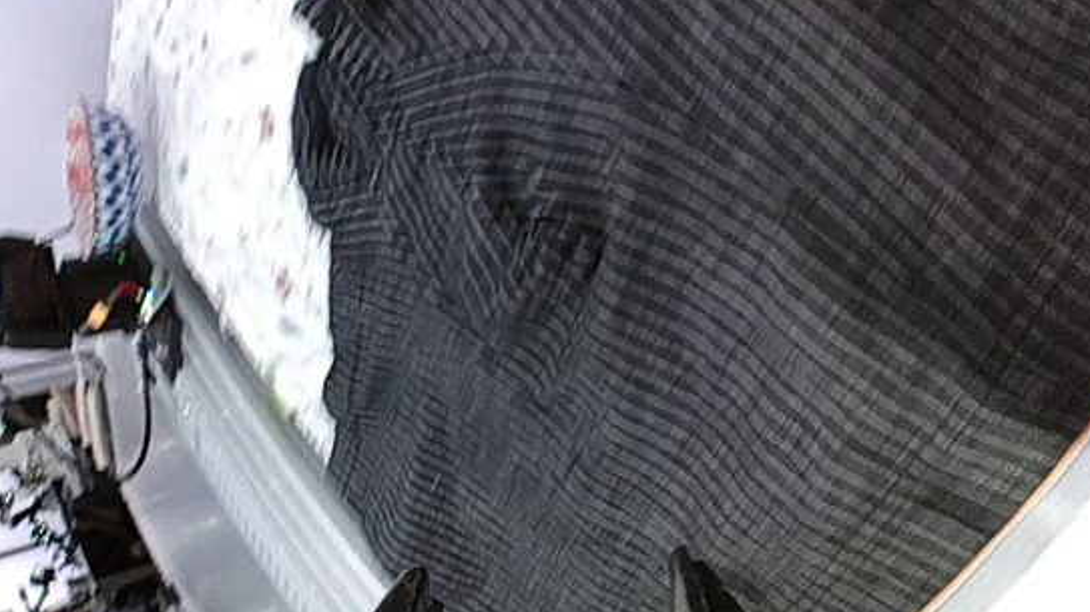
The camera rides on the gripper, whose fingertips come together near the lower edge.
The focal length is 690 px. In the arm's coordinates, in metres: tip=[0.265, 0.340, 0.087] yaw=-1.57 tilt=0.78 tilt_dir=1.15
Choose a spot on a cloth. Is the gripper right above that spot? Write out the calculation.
Cloth: at (743, 169)
Spot straight below the gripper: (764, 436)
Gap right in the image ≈ -0.008 m
Gap up in the image ≈ 0.060 m
Image right, in the arm's axes = (cos(yaw), sin(yaw)) = (cos(-1.57), sin(-1.57)) = (0.001, -1.000)
Image up, in the arm's axes = (-sin(yaw), cos(yaw)) = (1.000, 0.001)
Move = gap right × image right + gap up × image up = -0.008 × (0.001, -1.000) + 0.060 × (1.000, 0.001) = (0.060, 0.008) m
Target = tip + move = (0.265, 0.340) + (0.060, 0.008) = (0.325, 0.348) m
Distance to move = √(0.060² + 0.008²) = 0.061 m
Lined up (within 0.02 m)? 0.061 ≥ 0.02, so no
